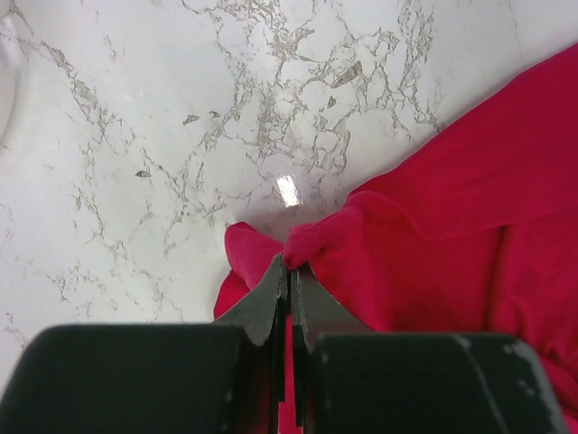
Which is the closer of the two, point (38, 306) or point (219, 132)?
point (219, 132)
Give the depth of point (179, 72) relative to the camera. A rough figure will do. Write numbers in words.
two hundred seventy-six millimetres
How far away does point (205, 44) sit from the point where this was shot? A rough figure will do. Write numbers in words.
two hundred sixty-nine millimetres
